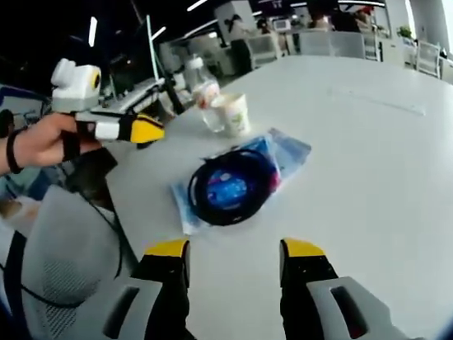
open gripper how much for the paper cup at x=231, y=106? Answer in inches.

about 2.2 inches

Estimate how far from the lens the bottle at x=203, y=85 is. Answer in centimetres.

about 33.9 centimetres

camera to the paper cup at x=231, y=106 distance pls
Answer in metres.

about 0.312 metres

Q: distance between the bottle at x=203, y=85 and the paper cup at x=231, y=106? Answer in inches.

about 3.4 inches

